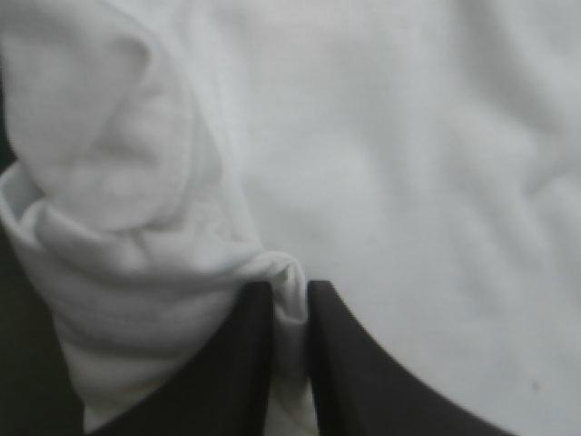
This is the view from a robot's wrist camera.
in the cam frame, jaws up or down toward the T-shirt near 389,154
1: up
2: down
1: up
Test item: indicate whether the T-shirt near 389,154 is located left or right of the gripper.
1: left
2: right
2: right
How much further along its pointing direction must the tool tip go to reach the level of the T-shirt near 389,154?
1: 15cm
2: 5cm
3: 3cm
4: 9cm
3: 3cm
